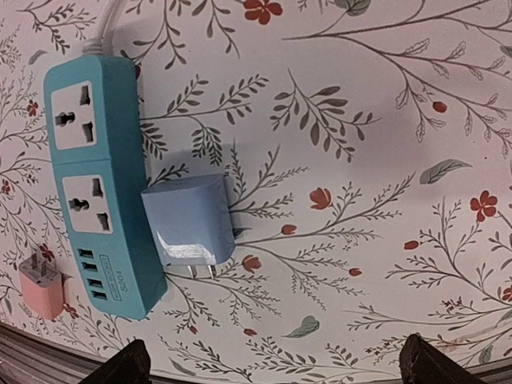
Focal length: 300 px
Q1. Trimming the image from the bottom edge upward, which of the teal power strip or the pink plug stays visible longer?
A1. the teal power strip

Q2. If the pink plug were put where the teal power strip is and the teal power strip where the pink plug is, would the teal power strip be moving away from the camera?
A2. yes

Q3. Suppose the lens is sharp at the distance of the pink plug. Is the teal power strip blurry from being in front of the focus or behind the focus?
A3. in front of the focus

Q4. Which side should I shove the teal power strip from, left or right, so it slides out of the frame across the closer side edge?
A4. right

